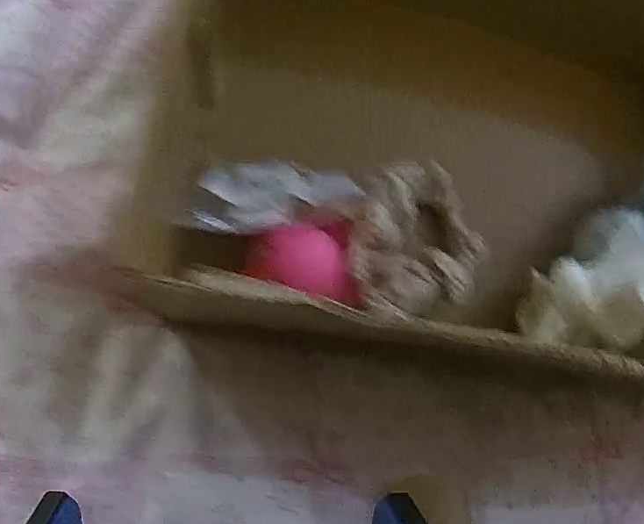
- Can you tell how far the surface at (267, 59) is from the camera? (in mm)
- 240 mm
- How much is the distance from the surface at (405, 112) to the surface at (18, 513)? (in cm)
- 23 cm
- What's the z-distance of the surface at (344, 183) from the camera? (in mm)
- 200 mm
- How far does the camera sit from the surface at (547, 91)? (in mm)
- 267 mm
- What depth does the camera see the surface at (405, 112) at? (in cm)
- 25 cm
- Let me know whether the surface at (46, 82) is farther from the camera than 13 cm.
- Yes
